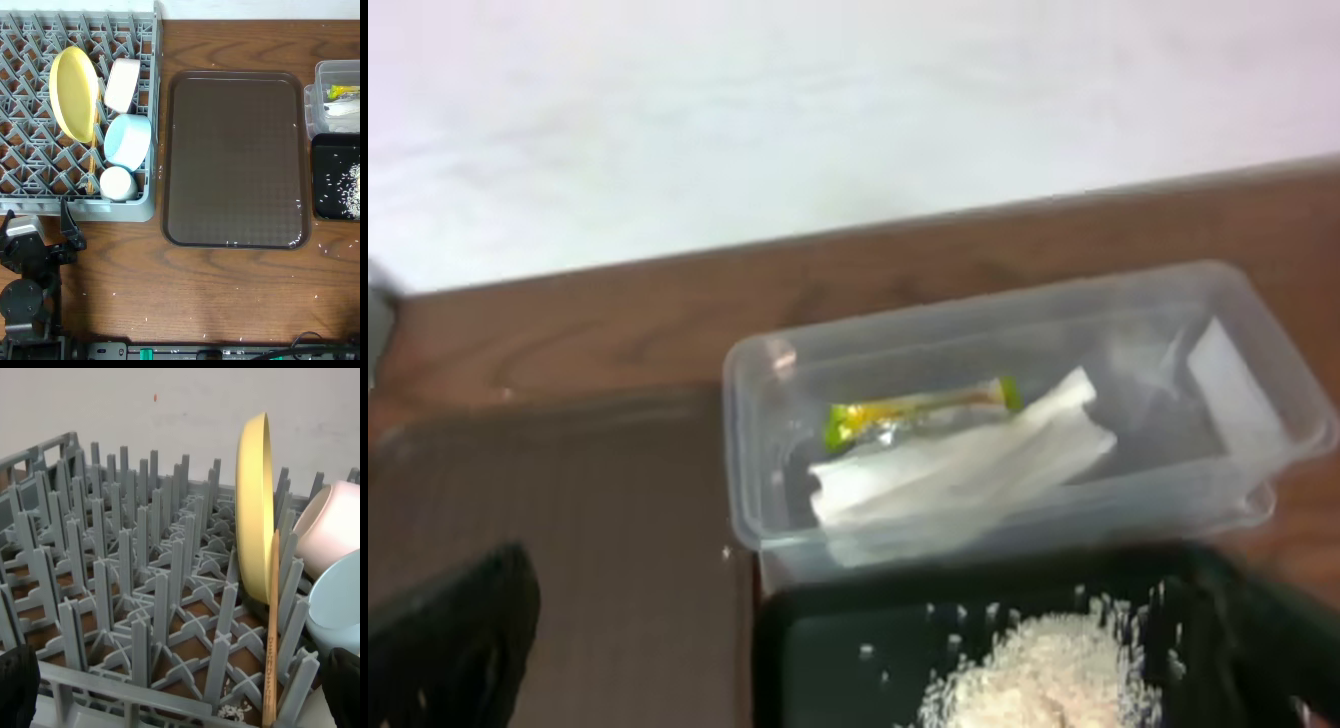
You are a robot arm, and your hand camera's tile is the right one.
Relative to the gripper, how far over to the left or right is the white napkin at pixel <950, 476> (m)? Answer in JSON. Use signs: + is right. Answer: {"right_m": 0.062}
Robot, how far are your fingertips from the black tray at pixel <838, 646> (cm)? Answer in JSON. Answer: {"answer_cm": 32.4}
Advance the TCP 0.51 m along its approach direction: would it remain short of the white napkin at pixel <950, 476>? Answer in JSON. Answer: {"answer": false}
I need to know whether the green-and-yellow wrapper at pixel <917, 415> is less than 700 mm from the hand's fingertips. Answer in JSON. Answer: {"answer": true}
